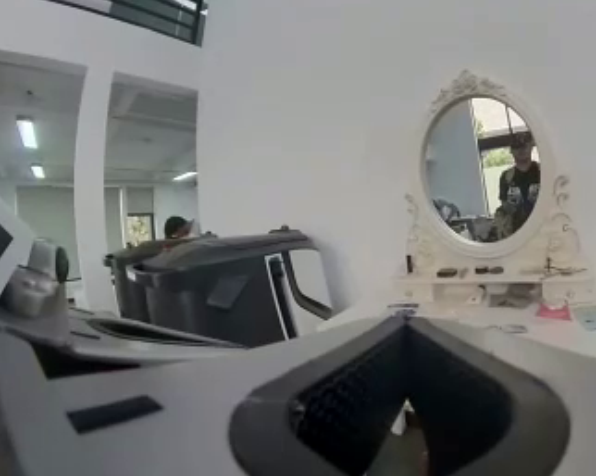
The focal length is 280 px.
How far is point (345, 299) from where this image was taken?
140.1 centimetres

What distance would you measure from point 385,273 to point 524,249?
1.958 feet

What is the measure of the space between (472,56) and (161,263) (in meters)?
1.359

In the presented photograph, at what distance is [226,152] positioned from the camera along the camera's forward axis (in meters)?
2.146

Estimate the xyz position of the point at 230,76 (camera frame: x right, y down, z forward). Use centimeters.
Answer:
(-60.3, -122.5, 208.5)

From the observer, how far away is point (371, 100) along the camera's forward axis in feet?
3.773

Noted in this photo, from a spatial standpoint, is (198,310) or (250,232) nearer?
(198,310)

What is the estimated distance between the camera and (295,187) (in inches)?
62.61

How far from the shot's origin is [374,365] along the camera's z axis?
9.1 cm

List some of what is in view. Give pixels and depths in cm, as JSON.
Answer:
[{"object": "table", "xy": [558, 332], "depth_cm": 49.7}]

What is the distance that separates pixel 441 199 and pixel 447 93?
428mm

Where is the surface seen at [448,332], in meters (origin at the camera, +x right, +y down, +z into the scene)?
(0.051, 0.036, 0.090)

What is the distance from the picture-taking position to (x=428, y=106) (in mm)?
947

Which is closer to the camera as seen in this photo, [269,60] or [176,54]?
[269,60]

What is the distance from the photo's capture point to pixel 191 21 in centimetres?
265.0

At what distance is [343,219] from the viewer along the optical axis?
1.351 metres

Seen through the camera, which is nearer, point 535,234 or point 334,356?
point 334,356

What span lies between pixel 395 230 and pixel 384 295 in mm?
277
